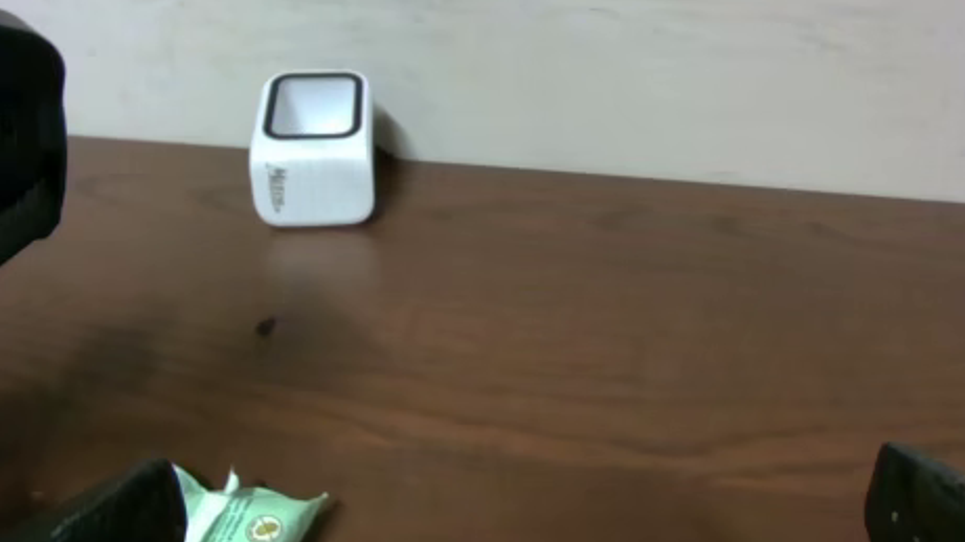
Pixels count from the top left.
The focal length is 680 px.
In the end effector's own frame, reaching the green packet takes a move of 3.9 inches to the left, 4.9 inches down and 4.6 inches forward.
To reach the white barcode scanner, the hand has to go left.
The gripper's remaining advance to be level with the white barcode scanner is 16.1 inches.
